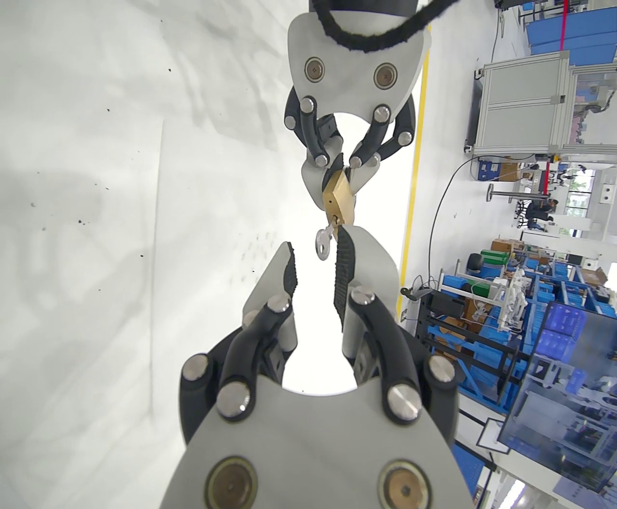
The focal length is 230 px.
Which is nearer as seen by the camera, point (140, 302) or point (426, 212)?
point (140, 302)

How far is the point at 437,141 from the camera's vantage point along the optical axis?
2083mm

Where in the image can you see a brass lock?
[340, 202]

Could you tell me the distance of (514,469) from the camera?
209.4 centimetres

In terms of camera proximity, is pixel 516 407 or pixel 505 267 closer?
pixel 516 407

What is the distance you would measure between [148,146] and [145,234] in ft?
0.232

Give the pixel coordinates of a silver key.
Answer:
(322, 245)

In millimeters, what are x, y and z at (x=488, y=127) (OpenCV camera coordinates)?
(2000, -1289, 2439)

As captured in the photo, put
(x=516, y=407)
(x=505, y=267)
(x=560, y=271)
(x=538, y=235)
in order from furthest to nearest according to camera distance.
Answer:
(x=538, y=235) → (x=560, y=271) → (x=505, y=267) → (x=516, y=407)

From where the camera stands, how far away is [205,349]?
23.5cm

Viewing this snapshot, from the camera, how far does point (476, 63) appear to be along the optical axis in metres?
2.429

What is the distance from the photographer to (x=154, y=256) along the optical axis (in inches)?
7.58

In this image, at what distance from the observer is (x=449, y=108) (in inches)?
83.56

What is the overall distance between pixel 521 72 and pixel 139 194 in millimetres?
3494

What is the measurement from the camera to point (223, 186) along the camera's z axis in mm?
219

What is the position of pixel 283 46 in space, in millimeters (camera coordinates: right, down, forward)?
(-27, -205, 229)

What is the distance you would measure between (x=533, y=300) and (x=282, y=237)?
15.047 feet

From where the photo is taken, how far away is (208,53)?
0.618 ft

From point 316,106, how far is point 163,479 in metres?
0.401
